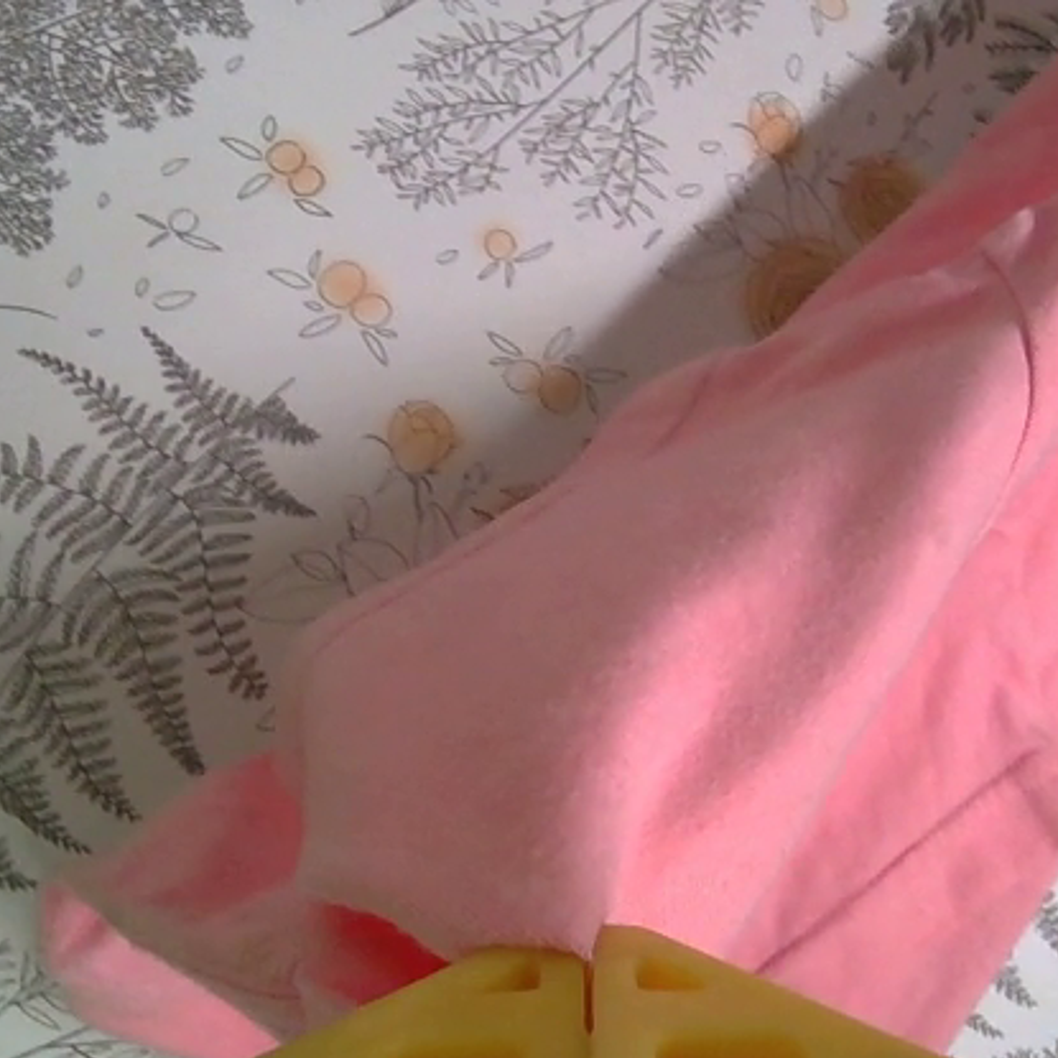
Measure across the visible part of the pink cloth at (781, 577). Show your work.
Real size ≈ 16.6 cm
Opposite edges: (640, 394), (1033, 905)
Size in the image = √((1033 − 640)² + (905 − 394)²) = 645 px
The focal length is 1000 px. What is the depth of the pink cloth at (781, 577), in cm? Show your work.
Distance from the camera = focal length × real size ÷ size in the image = 1000 × 16.6 ÷ 645 = 25.7 cm
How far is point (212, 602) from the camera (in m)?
0.235
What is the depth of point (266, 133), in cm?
25.5
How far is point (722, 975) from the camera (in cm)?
8.1
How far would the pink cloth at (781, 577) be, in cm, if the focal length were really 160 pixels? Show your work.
Distance from the camera = focal length × real size ÷ size in the image = 160 × 16.6 ÷ 645 = 4.1 cm
